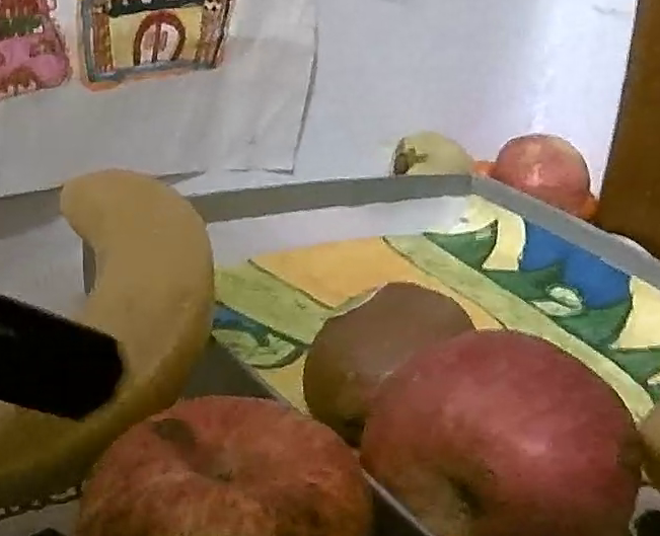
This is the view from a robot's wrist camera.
1. Find a banana. Give the pixel, then the depth in inches. Not visible? Then just say "skip".
<162, 276>, 8.2 inches
